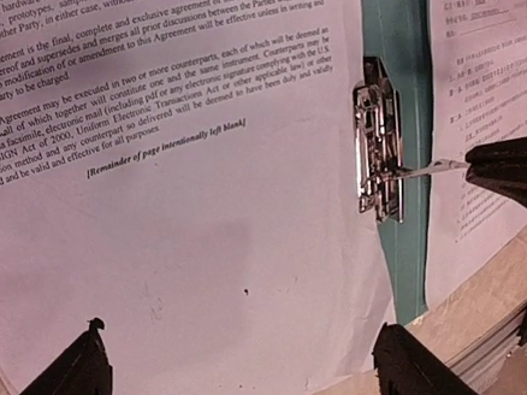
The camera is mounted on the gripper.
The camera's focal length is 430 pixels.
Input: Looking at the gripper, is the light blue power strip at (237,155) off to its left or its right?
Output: Not in the image
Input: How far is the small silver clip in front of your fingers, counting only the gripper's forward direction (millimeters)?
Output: 127 millimeters
